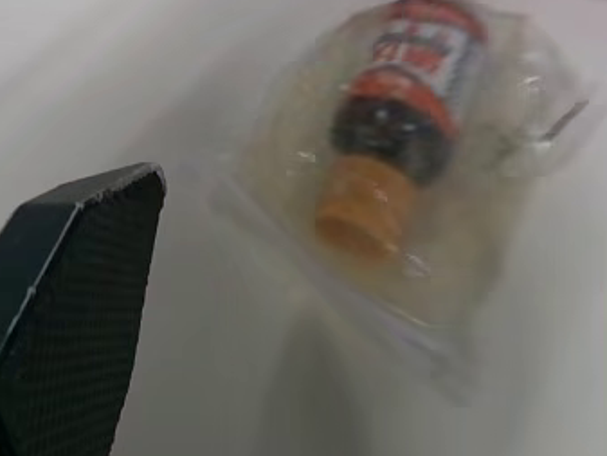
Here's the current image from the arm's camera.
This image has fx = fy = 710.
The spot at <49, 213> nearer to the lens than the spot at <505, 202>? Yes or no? Yes.
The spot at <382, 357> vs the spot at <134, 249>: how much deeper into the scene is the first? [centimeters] 6.3 cm.
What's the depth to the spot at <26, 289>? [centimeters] 6.4 cm.
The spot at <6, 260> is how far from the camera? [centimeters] 6.8 cm.
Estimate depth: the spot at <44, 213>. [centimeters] 7.4 cm.
